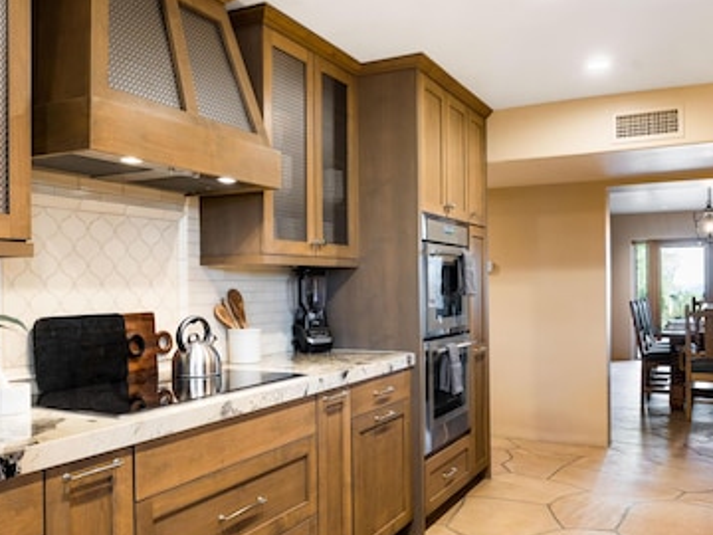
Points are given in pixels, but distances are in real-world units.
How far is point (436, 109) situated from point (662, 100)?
133 centimetres

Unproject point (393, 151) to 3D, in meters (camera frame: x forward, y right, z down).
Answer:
(3.32, 0.18, -0.57)

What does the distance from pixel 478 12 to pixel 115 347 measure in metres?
1.96

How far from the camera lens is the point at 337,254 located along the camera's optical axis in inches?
126

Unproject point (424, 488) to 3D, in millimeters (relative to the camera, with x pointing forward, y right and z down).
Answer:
(3226, 337, 1088)

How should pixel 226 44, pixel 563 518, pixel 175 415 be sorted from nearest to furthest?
pixel 175 415, pixel 226 44, pixel 563 518

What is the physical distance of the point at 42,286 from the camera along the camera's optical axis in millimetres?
2213

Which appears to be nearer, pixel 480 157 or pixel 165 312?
pixel 165 312

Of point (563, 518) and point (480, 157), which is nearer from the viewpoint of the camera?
point (563, 518)

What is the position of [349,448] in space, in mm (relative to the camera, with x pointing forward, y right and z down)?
(2643, -27, 729)

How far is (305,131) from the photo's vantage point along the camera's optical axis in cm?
302

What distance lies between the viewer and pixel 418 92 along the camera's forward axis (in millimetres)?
3283

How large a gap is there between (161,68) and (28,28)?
443 millimetres

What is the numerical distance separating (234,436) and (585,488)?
107 inches

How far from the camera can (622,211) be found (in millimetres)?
9854

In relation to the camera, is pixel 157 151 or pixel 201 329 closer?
pixel 157 151

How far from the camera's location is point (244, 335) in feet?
9.30

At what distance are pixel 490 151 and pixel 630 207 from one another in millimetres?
5788

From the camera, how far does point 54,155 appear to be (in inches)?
77.3

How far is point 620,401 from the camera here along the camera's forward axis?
695 centimetres

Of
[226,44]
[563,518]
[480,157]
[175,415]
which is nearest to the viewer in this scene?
[175,415]

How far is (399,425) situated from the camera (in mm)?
3085

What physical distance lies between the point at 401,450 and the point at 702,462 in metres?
2.59
